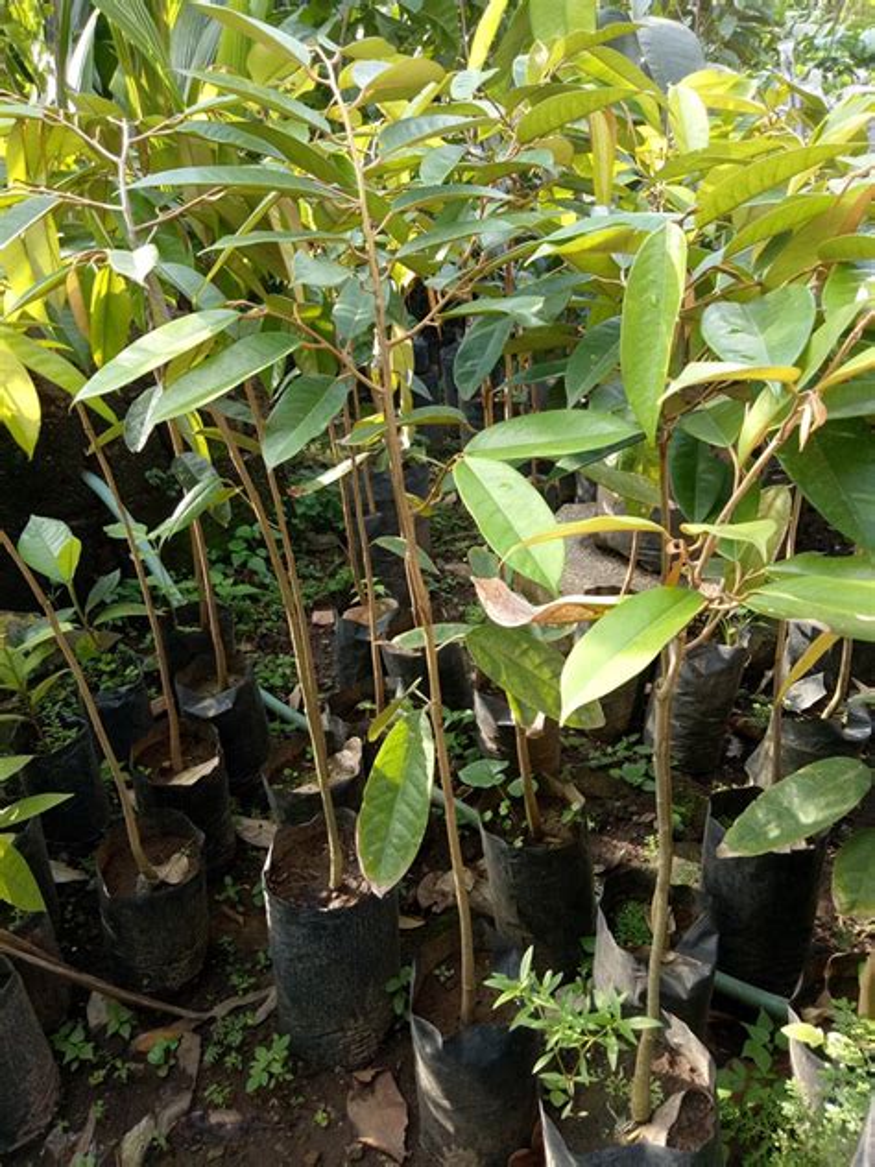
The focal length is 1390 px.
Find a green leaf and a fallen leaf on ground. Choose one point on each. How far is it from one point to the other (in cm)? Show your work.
Green leaf: pixel (652, 322), depth: about 80.5 cm
Fallen leaf on ground: pixel (379, 1114), depth: about 132.7 cm
Gap across the image: about 68.4 cm
Depth gap = 132.7 - 80.5 = 52.2 cm
Total distance = sqrt(gap across the image^2 + depth gap^2) = sqrt(68.4^2 + 52.2^2) = 86.0 cm
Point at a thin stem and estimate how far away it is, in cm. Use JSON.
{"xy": [412, 556], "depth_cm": 99.9}
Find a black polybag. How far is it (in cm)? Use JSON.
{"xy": [331, 962], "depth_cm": 132.4}
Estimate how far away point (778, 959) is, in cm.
139.3
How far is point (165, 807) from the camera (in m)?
1.56
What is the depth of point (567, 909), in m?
1.38
